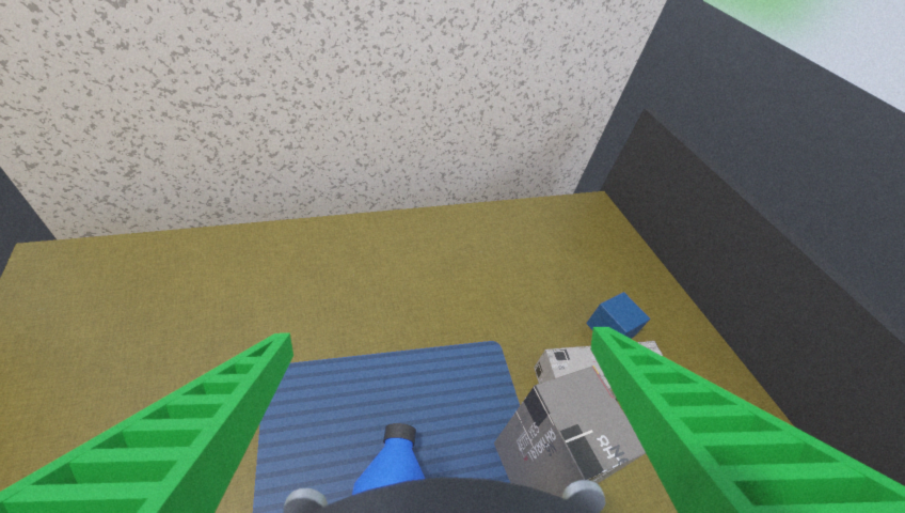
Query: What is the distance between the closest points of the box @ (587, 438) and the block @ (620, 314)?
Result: 15.0 centimetres
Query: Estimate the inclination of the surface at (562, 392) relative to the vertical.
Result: 90 degrees
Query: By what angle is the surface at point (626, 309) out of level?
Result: 0 degrees
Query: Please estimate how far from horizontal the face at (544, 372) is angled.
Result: 90 degrees
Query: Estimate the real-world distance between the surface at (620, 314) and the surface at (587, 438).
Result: 25.1 centimetres
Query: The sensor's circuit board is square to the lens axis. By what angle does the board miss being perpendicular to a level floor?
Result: 47 degrees
